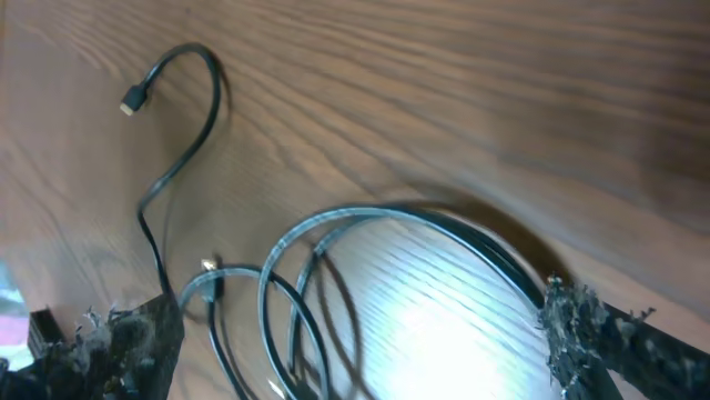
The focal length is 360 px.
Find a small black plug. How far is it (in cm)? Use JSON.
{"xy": [137, 95], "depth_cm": 33.5}
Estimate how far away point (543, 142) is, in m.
0.152
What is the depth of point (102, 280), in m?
0.425
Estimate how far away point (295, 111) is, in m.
0.234
